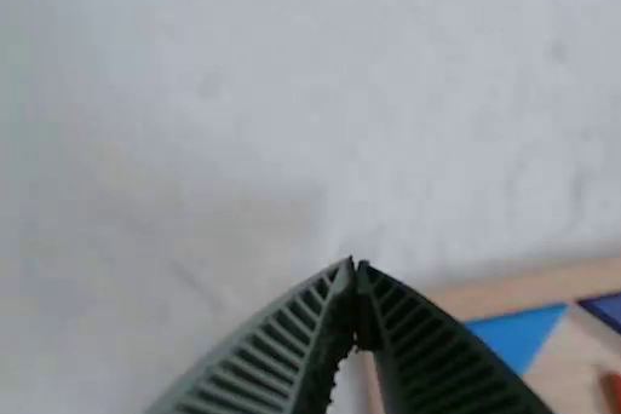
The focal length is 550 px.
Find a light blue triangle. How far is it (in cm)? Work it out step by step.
Location: (515, 337)
Edge pixels: (515, 314), (526, 368)
Size in the image = √((526 - 515)² + (368 - 314)²) = 55 px
Real size ≈ 1.4 cm
Distance from the camera = focal length · real size / size in the image = 550 · 1.4 / 55 = 14.0 cm
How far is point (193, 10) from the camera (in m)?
0.160
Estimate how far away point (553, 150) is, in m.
0.162
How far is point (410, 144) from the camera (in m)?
0.159
